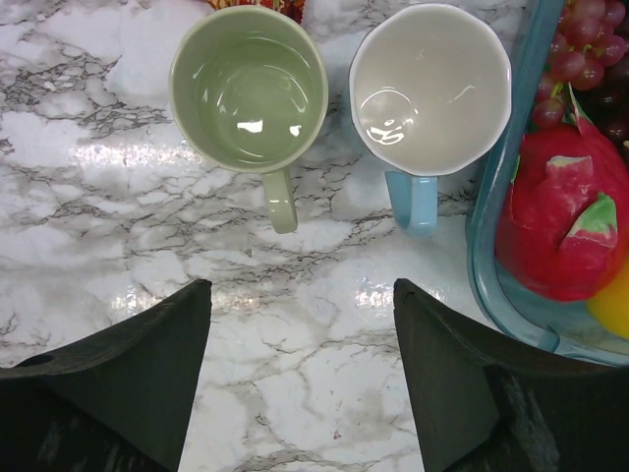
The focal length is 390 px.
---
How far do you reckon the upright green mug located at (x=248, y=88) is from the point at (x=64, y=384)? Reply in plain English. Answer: Roughly 26.0 centimetres.
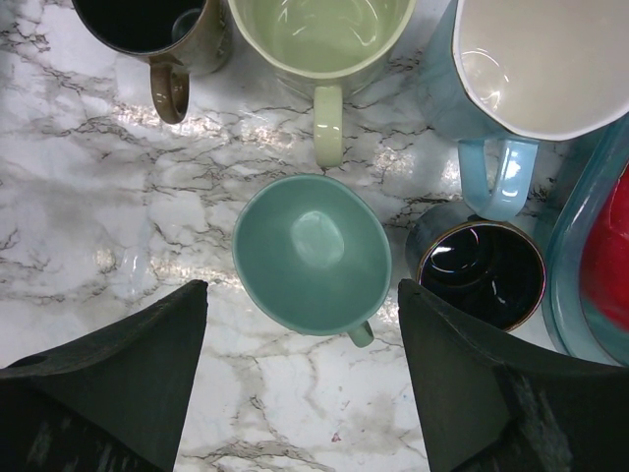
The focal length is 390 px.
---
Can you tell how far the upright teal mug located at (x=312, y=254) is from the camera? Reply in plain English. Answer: Somewhere near 27.9 centimetres.
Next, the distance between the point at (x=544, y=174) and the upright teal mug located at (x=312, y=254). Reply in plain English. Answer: Approximately 17.0 centimetres.
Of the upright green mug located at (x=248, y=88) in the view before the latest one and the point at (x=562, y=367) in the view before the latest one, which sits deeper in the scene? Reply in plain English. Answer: My answer is the upright green mug located at (x=248, y=88) in the view before the latest one.
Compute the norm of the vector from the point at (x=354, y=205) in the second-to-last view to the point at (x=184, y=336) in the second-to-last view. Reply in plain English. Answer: 21.0 centimetres
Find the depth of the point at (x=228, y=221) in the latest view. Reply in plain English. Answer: 27.9 centimetres from the camera.
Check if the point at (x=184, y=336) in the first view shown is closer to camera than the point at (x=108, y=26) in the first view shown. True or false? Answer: true
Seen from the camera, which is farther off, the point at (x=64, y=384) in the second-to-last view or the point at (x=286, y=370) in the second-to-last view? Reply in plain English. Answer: The point at (x=286, y=370) in the second-to-last view, it's more distant.
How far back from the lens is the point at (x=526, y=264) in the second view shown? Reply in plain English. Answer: It's 20.2 centimetres away.
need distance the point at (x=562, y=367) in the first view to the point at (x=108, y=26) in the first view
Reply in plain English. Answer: My estimate is 34.0 centimetres.
